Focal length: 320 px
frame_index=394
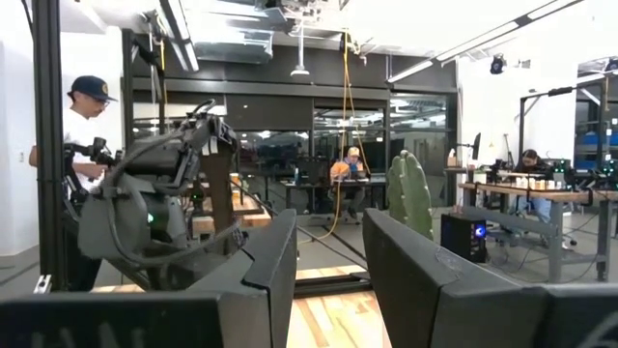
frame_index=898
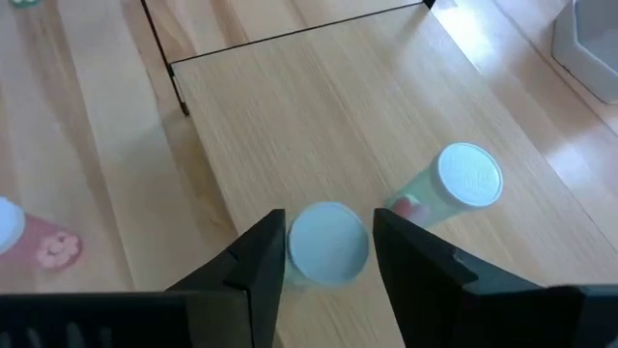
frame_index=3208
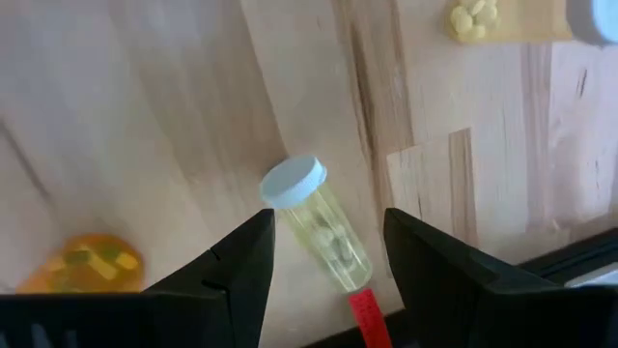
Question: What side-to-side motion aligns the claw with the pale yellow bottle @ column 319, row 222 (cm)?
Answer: 0.5 centimeters to the left.

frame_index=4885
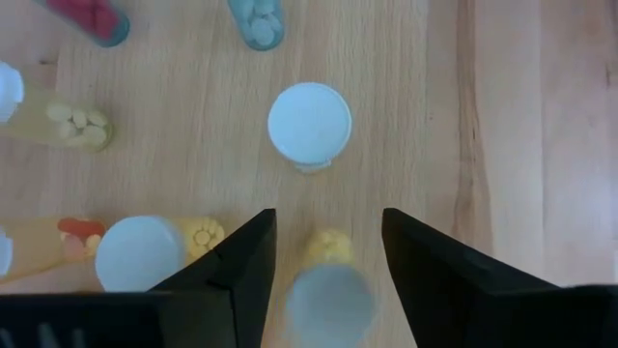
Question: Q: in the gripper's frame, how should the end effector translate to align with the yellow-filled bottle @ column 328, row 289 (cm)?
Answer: 0.4 centimeters to the left, then 0.9 centimeters down.

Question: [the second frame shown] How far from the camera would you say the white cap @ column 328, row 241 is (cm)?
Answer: 9.8 centimeters.

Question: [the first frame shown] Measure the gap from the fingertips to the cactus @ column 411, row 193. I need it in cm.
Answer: 39.3 centimeters.

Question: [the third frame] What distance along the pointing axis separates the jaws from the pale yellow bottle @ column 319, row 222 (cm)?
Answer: 2.9 centimeters.

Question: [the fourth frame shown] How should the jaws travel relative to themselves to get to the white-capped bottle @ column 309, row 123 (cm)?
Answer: 1.0 centimeters to the left, then 3.6 centimeters up, then 0.0 centimeters forward.

